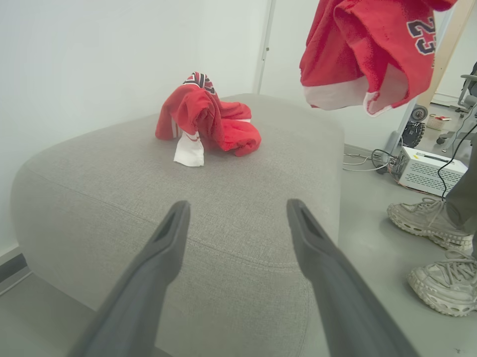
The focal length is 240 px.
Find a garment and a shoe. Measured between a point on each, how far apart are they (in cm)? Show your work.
Garment: pixel (212, 118), depth: about 37.2 cm
Shoe: pixel (455, 286), depth: about 59.4 cm
Difference in the image plane: about 68.5 cm
Depth difference = 59.4 - 37.2 = 22.2 cm
Total distance = sqrt(difference in the image plane^2 + depth difference^2) = sqrt(68.5^2 + 22.2^2) = 72.0 cm
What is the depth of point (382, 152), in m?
1.32
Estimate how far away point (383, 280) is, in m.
0.69
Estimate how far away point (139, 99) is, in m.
0.80
